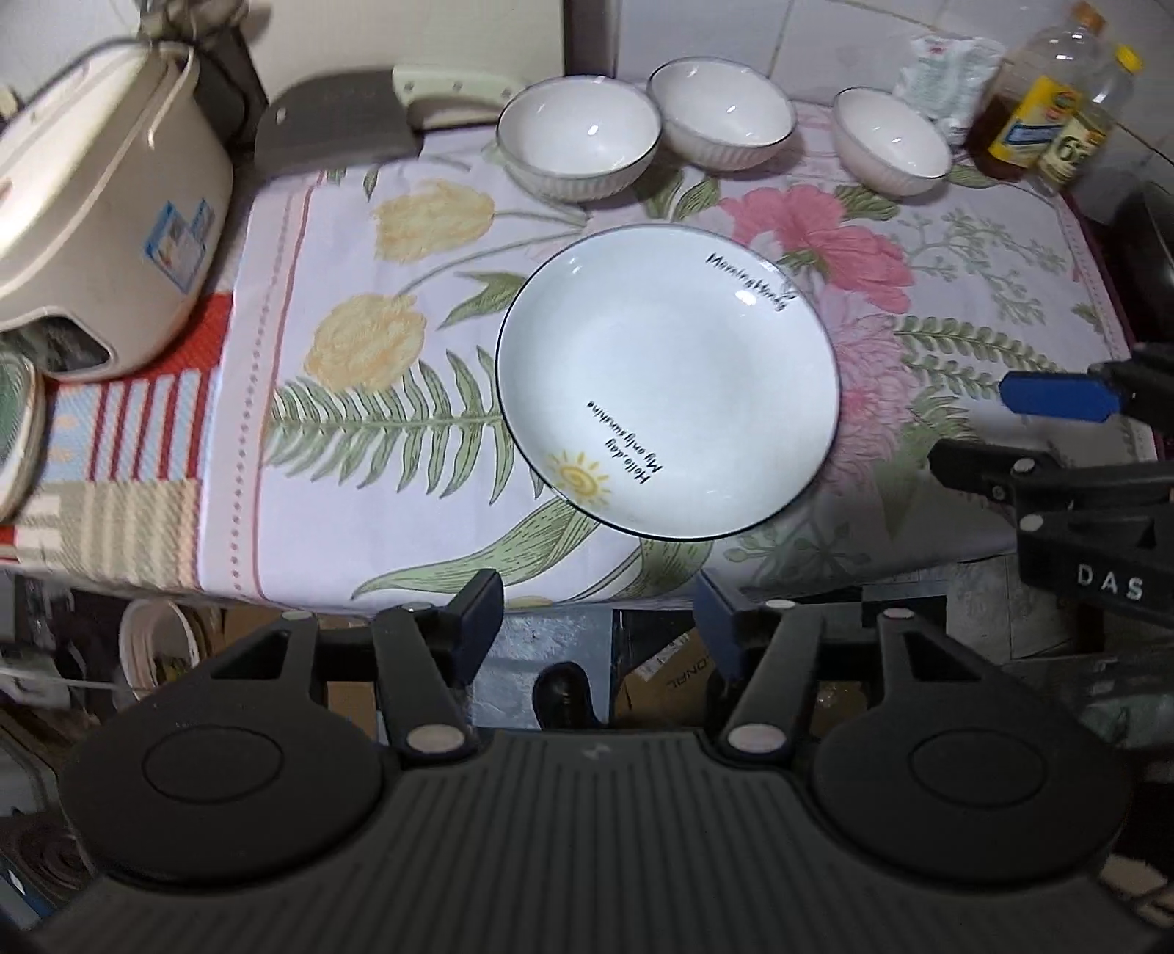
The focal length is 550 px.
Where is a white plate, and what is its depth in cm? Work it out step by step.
Position in the image: (668, 382)
Edges: (531, 275), (806, 487)
Size in the image = √((806 - 531)² + (487 - 275)²) = 347 px
Real size ≈ 20.2 cm
Depth = focal length × real size / size in the image = 550 × 20.2 / 347 = 32.0 cm
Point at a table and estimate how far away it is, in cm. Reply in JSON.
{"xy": [660, 569], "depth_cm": 32.5}
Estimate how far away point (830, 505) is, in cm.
33.6
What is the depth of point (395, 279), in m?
0.37
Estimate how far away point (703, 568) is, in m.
0.33
